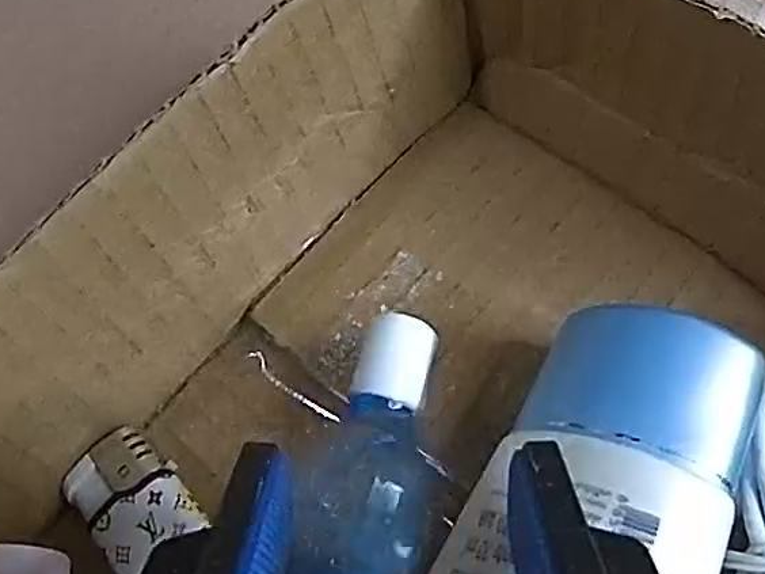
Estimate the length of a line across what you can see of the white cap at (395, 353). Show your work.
Physical size: about 1.7 cm
Edges: (384, 398), (406, 315)
Size in the image = sqrt((406 - 384)^2 + (398 - 315)^2) = 86 px
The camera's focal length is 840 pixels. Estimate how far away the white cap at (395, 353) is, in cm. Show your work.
Depth = focal length * physical size / size in the image = 840 * 1.7 / 86 = 16.6 cm
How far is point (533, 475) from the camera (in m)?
0.11
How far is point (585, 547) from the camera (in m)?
0.09
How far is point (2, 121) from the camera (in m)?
0.24
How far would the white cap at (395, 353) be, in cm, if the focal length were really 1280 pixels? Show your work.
Depth = focal length * physical size / size in the image = 1280 * 1.7 / 86 = 25.3 cm
